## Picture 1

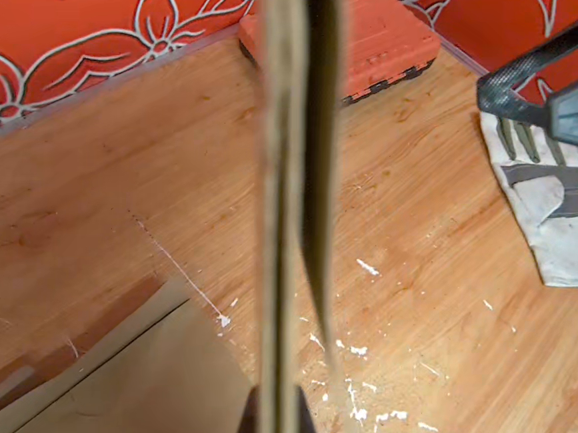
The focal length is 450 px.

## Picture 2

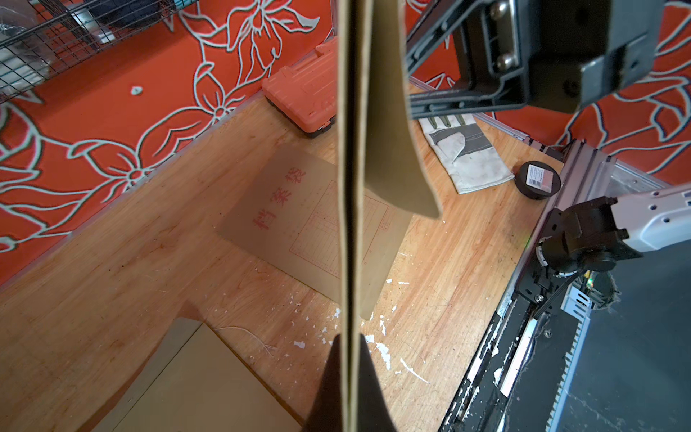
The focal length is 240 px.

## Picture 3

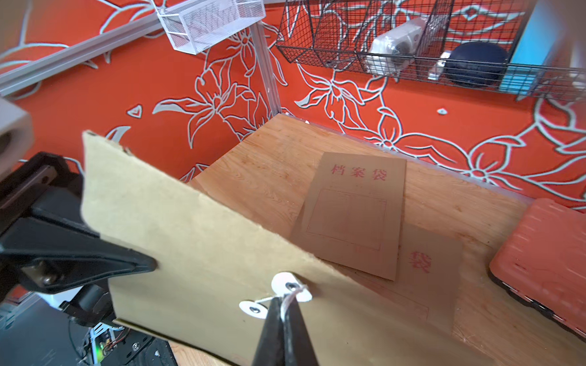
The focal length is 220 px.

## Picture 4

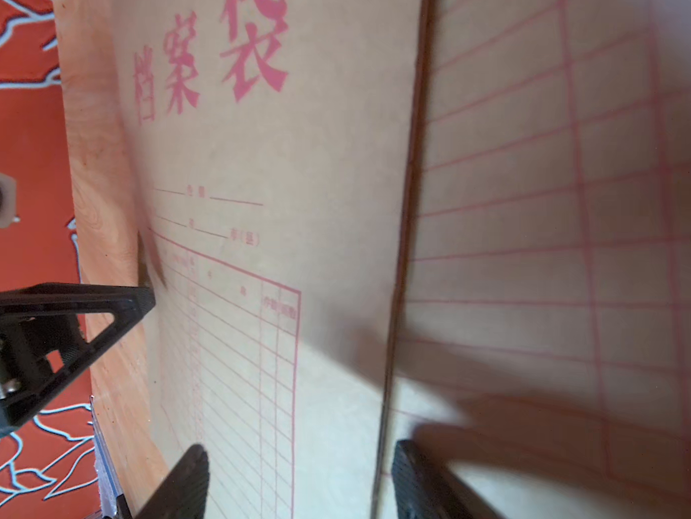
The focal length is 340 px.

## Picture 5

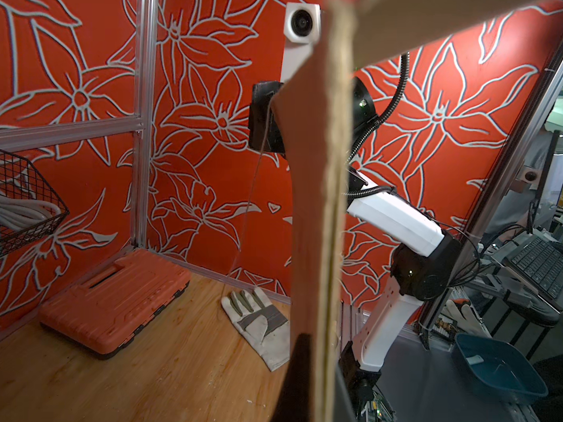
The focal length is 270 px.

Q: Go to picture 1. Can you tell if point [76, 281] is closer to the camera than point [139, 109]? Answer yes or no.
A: yes
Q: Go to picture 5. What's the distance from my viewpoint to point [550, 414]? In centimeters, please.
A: around 87.2 cm
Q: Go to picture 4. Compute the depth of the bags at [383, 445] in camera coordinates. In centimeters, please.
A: around 9.9 cm
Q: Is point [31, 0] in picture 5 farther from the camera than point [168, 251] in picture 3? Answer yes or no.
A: yes
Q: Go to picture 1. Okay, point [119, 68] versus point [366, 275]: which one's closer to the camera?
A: point [366, 275]
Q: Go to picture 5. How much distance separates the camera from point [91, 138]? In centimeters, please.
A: around 71.8 cm
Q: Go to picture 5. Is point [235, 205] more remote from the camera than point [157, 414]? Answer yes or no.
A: yes
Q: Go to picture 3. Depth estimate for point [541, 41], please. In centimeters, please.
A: around 27.9 cm
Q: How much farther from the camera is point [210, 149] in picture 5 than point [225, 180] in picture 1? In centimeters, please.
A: 26.6 cm
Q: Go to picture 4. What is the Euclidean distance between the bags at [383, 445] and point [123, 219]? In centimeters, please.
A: around 28.4 cm
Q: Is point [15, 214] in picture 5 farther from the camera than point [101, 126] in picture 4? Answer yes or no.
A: yes
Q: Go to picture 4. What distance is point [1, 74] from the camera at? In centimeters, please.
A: around 39.8 cm
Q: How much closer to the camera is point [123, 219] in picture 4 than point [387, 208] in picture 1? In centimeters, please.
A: 30.7 cm
